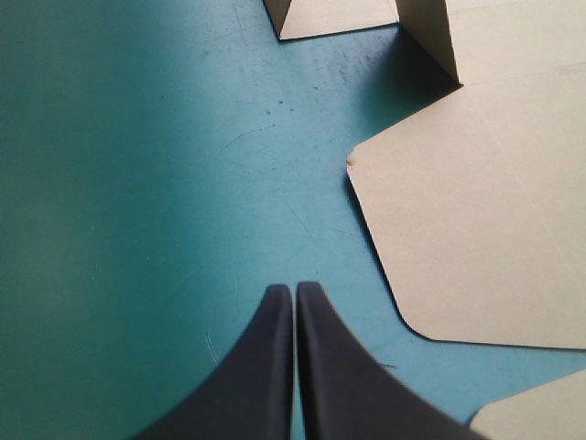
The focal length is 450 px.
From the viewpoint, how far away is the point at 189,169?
0.297 m

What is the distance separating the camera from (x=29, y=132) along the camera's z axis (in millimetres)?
313

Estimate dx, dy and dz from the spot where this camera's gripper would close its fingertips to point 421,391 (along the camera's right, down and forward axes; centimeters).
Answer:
(6.3, 6.3, 10.2)

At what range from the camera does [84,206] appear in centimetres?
27.9

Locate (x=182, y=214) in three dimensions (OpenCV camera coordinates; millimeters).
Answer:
(-65, 10, 277)

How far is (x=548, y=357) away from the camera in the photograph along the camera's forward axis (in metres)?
0.233

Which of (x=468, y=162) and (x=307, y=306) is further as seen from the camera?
(x=468, y=162)

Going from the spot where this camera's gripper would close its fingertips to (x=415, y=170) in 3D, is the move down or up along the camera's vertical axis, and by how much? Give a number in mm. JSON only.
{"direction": "up", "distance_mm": 49}

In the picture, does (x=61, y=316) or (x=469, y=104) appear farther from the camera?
(x=469, y=104)

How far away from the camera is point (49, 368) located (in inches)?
8.87

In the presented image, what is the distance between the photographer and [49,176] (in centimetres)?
29.2

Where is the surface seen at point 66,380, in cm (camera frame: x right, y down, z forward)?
(-10.8, 8.9, 22.2)

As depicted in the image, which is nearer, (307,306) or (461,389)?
(307,306)

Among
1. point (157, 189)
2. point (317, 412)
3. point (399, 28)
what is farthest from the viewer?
point (399, 28)

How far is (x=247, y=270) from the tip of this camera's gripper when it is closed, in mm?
140

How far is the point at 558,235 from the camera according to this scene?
275 millimetres

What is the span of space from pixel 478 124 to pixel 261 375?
0.299 metres

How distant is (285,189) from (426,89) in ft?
0.470

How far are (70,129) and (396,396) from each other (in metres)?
0.307

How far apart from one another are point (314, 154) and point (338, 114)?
43mm

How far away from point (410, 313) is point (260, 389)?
0.189 metres

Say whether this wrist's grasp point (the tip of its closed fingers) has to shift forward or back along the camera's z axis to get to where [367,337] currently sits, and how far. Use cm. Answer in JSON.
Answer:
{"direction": "forward", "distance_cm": 11.7}

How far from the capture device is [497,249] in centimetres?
26.8

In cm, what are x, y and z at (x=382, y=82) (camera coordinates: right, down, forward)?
(7.1, -8.8, 34.9)

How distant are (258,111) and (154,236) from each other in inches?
4.71

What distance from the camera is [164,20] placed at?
1.272 ft

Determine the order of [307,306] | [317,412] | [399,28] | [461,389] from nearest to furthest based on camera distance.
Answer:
[317,412] < [307,306] < [461,389] < [399,28]
